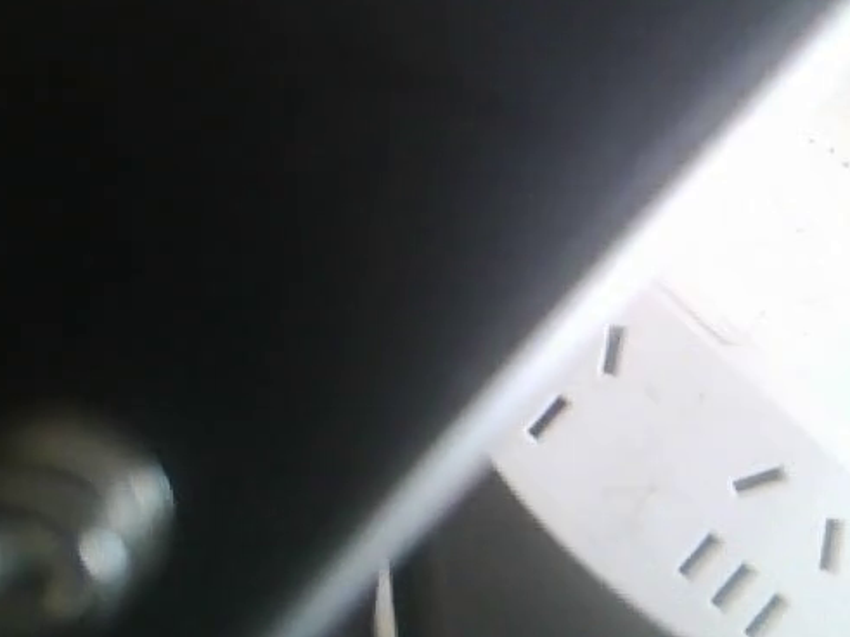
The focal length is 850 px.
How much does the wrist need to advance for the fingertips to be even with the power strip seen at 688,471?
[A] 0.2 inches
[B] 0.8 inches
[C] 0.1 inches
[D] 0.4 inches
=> [B] 0.8 inches
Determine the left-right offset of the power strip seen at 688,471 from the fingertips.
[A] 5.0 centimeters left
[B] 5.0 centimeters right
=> [B] 5.0 centimeters right
